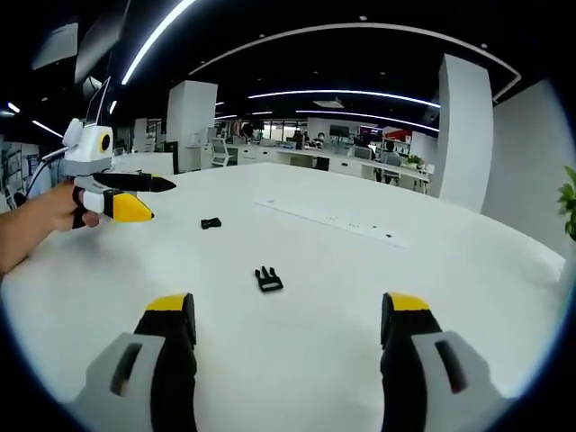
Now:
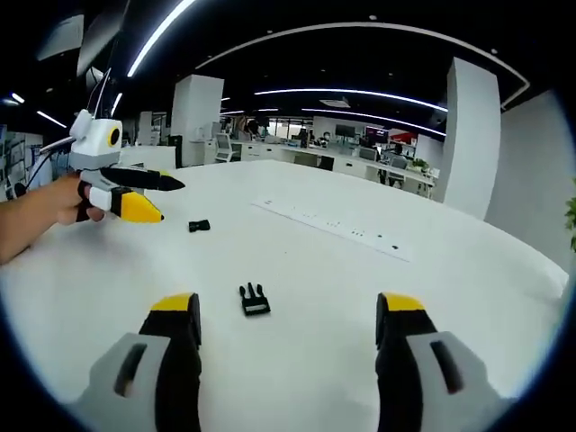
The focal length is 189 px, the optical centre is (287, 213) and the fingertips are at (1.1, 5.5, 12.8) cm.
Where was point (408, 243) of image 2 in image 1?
[405, 235]
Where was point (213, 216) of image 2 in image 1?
[221, 215]
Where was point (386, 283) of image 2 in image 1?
[385, 275]
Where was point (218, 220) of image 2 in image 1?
[226, 219]
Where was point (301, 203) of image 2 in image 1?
[301, 202]
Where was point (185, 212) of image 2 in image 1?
[189, 213]
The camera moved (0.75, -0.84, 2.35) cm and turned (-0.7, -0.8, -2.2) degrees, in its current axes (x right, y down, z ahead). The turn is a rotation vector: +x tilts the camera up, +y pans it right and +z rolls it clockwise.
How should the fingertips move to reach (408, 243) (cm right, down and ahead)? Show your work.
Same point in image 1: (405, 235)
Lens distortion: too large to triangulate
Depth by eye ~ 24.8 cm
Right of the camera ~ 18.9 cm
Down from the camera ~ 4.6 cm
From the fingertips = (right, down, depth) - fingertips = (18.9, 4.6, 24.8) - (1.1, 5.5, 12.8) = (17.8, -0.9, 12.0) cm
Between the fingers? no
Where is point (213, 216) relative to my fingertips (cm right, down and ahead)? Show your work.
Same point in image 1: (221, 215)
Lens distortion: small
Corrected for the turn = (221, 215) rotated by (0.7, 0.8, 2.2) degrees = (224, 210)
Shift in x = 224 - 213 = 11 px
Pixels from centre = 224 - 287 = -63 px
Depth = (focal length * move right - pixels from centre * move ahead) / shift = (189 * 0.75 - (-63) * 2.35) / 11 = (141.75 - (-148.05)) / 11 = 289.8 / 11 = 26.3 cm
Right of the camera ~ -10.8 cm
Down from the camera ~ 0.4 cm
From the fingertips = (right, down, depth) - fingertips = (-10.8, 0.4, 26.3) - (1.1, 5.5, 12.8) = (-11.9, -5.1, 13.5) cm
Between the fingers? no
